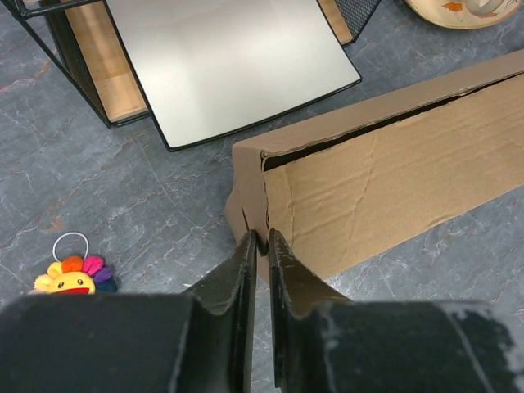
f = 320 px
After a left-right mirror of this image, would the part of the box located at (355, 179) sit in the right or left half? Left
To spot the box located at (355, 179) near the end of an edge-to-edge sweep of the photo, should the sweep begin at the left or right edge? Left
